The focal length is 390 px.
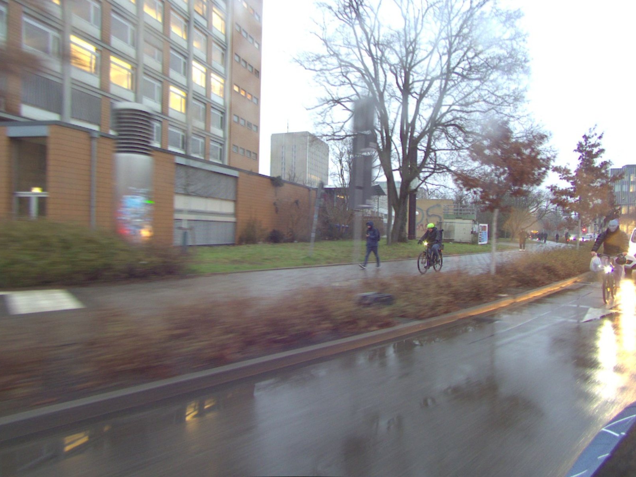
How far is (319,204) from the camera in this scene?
49.6 feet

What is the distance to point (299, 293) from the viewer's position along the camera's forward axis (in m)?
6.82

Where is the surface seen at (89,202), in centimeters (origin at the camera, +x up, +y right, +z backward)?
(141, -949, -1588)

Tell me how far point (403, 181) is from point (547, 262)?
9.42m

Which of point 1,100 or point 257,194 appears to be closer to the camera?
point 1,100

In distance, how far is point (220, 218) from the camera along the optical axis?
2419cm

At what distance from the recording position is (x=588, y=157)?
19.5 meters

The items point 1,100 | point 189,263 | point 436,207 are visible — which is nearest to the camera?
point 1,100

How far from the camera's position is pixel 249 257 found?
14.4 m

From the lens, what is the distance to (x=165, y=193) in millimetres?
19872

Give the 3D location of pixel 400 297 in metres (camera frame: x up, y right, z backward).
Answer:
(-1.12, 1.62, -7.94)

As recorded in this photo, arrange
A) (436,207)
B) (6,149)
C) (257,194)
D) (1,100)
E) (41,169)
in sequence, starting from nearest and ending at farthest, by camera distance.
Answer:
(1,100), (6,149), (41,169), (257,194), (436,207)

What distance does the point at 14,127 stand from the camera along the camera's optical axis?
15052mm

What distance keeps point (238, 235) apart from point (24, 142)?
1280 cm

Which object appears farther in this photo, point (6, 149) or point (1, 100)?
point (6, 149)

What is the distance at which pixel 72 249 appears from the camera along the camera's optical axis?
27.7ft

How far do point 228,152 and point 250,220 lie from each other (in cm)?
2247

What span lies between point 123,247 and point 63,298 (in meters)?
2.49

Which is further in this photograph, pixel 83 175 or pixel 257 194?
pixel 257 194

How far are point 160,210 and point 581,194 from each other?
20.6 metres

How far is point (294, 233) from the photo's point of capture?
30339mm

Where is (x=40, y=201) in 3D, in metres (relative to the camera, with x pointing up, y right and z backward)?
(1.55, -12.10, -16.61)

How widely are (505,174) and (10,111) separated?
35.4 ft
